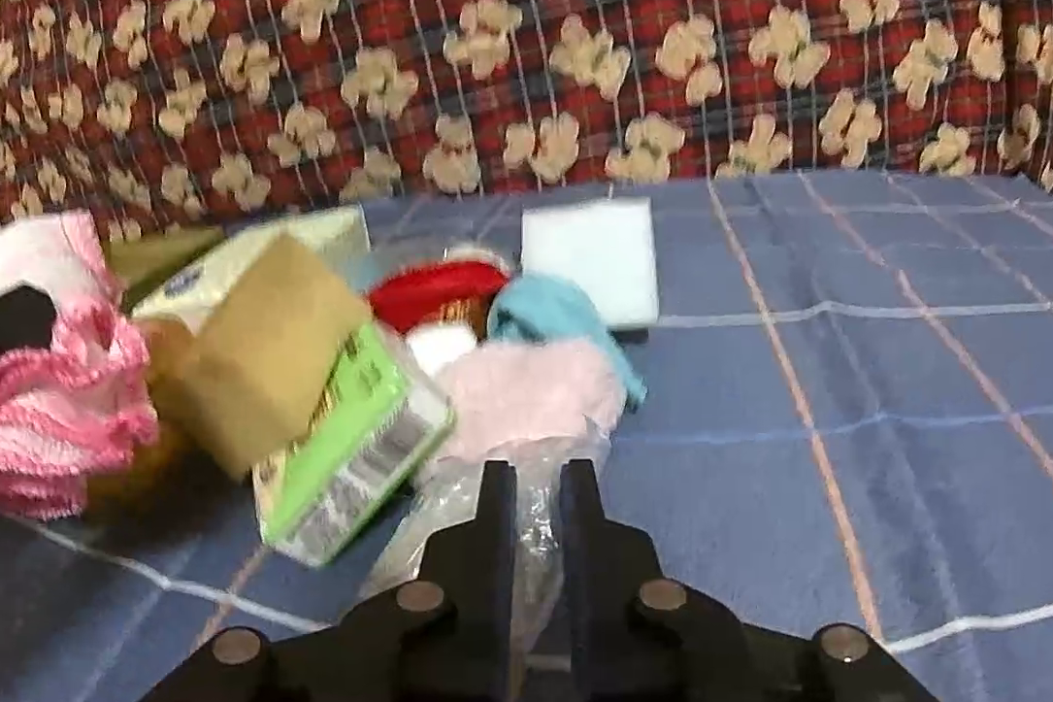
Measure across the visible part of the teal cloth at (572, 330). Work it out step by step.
Actual size: about 5.6 cm
Edges: (499, 294), (627, 358)
Size in pixels = sqrt((627 - 499)^2 + (358 - 294)^2) = 143 px
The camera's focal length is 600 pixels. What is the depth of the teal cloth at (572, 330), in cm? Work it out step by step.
Depth = focal length * actual size / size in pixels = 600 * 5.6 / 143 = 23.5 cm
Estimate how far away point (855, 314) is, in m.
0.266
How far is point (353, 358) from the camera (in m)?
0.175
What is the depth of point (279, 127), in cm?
55.6
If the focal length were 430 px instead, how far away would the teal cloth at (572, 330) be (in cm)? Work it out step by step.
Depth = focal length * actual size / size in pixels = 430 * 5.6 / 143 = 16.8 cm
